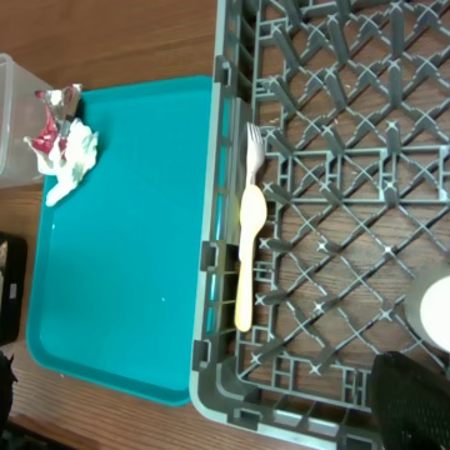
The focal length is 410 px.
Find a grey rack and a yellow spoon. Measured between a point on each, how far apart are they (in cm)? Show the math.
Grey rack: at (370, 116), depth ≈ 40.2 cm
Yellow spoon: at (253, 200), depth ≈ 42.5 cm
Difference across the image ≈ 14.0 cm
Depth difference = 42.5 - 40.2 = 2.3 cm
Distance = √(difference across the image² + depth difference²) = √(14.0² + 2.3²) = 14.2 cm
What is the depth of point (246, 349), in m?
0.448
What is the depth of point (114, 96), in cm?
59.5
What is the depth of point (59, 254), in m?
0.614
